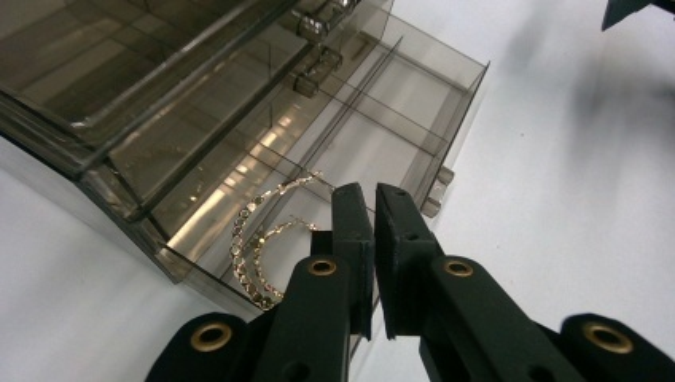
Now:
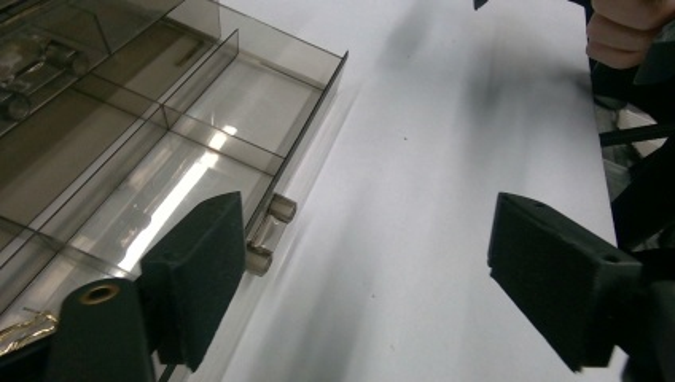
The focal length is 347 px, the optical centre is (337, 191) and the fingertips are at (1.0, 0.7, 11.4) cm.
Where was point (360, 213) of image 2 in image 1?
[489, 187]
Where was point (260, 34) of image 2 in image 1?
[415, 39]
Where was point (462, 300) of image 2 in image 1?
[563, 259]
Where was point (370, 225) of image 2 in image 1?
[496, 196]
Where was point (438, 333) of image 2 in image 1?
[544, 279]
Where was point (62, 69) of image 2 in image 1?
[331, 66]
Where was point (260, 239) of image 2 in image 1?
[431, 193]
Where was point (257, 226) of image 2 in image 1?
[428, 185]
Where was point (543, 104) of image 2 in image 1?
[643, 116]
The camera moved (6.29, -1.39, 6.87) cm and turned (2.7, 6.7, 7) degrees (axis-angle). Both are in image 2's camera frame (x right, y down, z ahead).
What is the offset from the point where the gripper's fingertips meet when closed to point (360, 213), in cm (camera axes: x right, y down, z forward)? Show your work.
Same point in image 1: (489, 187)
Lens distortion: small
With the camera's turn undone = (489, 187) rotated by (-2.7, -6.7, -7) degrees = (442, 188)
Shift in x = 442 − 360 = 82 px
Pixels from centre = 442 − 337 = 105 px
Depth = (focal length × move right − pixels from centre × move ahead) ÷ shift = (347 × 6.29 − 105 × 6.87) ÷ 82 = (2182.63 − 721.35) ÷ 82 = 1461.28 ÷ 82 = 17.8 cm
Right of the camera = (x − centre x) × depth ÷ focal length = (360 − 337) × 17.8 ÷ 347 = 1.2 cm
Down from the camera = (y − centre y) × depth ÷ focal length = (213 − 191) × 17.8 ÷ 347 = 1.1 cm
Offset = (right, down, depth) − fingertips = (1.2, 1.1, 17.8) − (1.0, 0.7, 11.4) = (0.2, 0.4, 6.4) cm
Between the fingers? no
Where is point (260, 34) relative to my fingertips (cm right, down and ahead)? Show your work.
Same point in image 1: (415, 39)
Lens distortion: small
With the camera's turn undone = (415, 39) rotated by (-2.7, -6.7, -7) degrees = (355, 55)
Shift in x = 355 − 260 = 95 px
Pixels from centre = 355 − 337 = 18 px
Depth = (focal length × move right − pixels from centre × move ahead) ÷ shift = (347 × 6.29 − 18 × 6.87) ÷ 95 = (2182.63 − 123.66) ÷ 95 = 2058.97 ÷ 95 = 21.7 cm
Right of the camera = (x − centre x) × depth ÷ focal length = (260 − 337) × 21.7 ÷ 347 = -4.8 cm
Down from the camera = (y − centre y) × depth ÷ focal length = (34 − 191) × 21.7 ÷ 347 = -9.8 cm
Offset = (right, down, depth) − fingertips = (-4.8, -9.8, 21.7) − (1.0, 0.7, 11.4) = (-5.8, -10.5, 10.3) cm
Between the fingers? no
